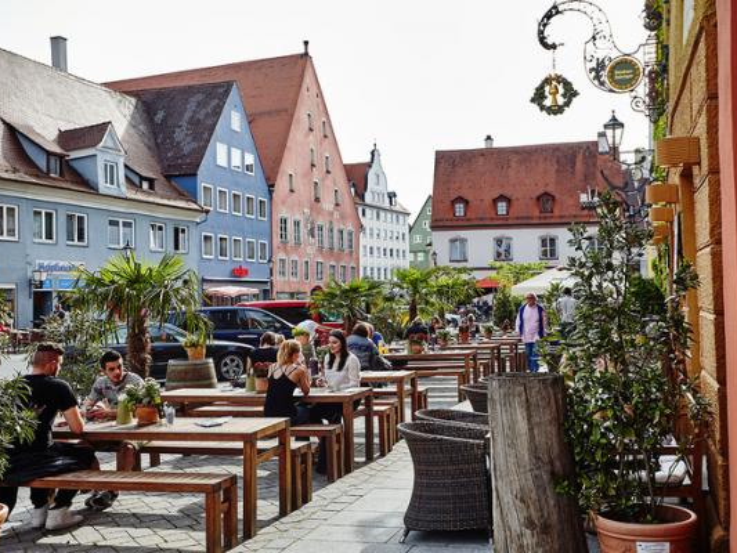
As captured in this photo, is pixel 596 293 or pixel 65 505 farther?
pixel 65 505

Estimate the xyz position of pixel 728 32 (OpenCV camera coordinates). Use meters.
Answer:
(1.48, -1.00, 3.94)

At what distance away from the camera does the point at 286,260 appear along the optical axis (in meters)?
57.2

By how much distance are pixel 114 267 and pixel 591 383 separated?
9.28 meters

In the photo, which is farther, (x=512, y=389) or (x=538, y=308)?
(x=538, y=308)

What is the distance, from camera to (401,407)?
11879mm

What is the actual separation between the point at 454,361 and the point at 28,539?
10.2m

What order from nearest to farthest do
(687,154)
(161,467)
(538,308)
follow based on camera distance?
(687,154) < (161,467) < (538,308)

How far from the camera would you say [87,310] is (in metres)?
12.7

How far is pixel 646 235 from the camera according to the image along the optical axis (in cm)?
507

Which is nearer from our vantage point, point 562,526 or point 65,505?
point 562,526

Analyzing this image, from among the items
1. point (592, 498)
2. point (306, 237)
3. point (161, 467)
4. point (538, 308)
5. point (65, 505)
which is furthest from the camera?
point (306, 237)

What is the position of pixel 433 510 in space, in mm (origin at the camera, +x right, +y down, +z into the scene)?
(444, 1601, 6516)

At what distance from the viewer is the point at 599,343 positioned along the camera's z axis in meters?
4.80

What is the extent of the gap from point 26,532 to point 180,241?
38.2 m

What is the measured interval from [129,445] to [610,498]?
4975 millimetres

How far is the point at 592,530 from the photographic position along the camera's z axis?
251 inches

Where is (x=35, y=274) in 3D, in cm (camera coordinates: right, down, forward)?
(-1212, -8, 3454)

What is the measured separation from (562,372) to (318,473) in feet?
16.7

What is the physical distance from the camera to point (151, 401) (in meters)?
7.96

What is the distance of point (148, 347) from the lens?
43.2 ft

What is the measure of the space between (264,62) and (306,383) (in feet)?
184

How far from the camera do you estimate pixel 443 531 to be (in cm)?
659
